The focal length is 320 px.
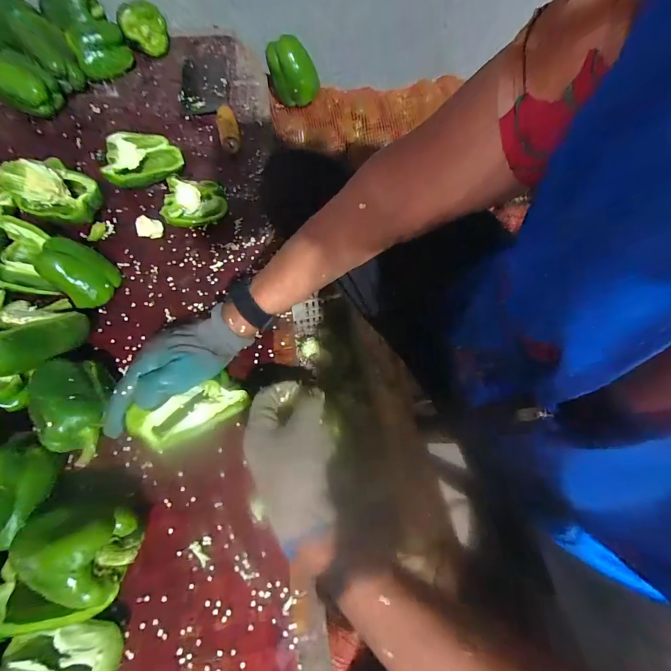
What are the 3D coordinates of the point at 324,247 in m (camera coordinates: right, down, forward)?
(-0.010, -0.080, 0.295)

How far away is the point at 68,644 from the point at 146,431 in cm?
18.1

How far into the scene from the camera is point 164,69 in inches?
22.02

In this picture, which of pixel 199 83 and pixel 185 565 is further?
pixel 199 83

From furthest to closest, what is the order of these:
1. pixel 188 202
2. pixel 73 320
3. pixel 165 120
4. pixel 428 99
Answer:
pixel 428 99
pixel 165 120
pixel 188 202
pixel 73 320

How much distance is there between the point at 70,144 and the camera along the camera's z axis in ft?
1.71

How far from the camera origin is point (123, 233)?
468 mm

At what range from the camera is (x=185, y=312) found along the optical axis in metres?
0.43

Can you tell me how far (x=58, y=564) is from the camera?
26.6 centimetres

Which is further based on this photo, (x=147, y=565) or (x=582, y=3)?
(x=147, y=565)

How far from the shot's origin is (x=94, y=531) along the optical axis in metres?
0.28

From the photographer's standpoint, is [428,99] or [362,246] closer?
[362,246]

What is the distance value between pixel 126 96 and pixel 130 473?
0.59 meters

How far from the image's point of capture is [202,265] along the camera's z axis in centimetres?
45.4

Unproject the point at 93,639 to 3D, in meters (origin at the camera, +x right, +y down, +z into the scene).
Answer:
(-0.212, 0.267, 0.284)

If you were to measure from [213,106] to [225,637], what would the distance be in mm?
718

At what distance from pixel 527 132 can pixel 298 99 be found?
23.59 inches

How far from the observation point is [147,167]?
47.2 centimetres

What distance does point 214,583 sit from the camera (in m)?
0.32

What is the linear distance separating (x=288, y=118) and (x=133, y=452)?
624mm

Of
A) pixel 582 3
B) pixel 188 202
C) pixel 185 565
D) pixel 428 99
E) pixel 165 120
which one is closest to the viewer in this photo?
pixel 582 3

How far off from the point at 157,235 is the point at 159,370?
0.25m

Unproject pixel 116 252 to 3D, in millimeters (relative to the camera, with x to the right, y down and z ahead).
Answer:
(-303, -115, 448)
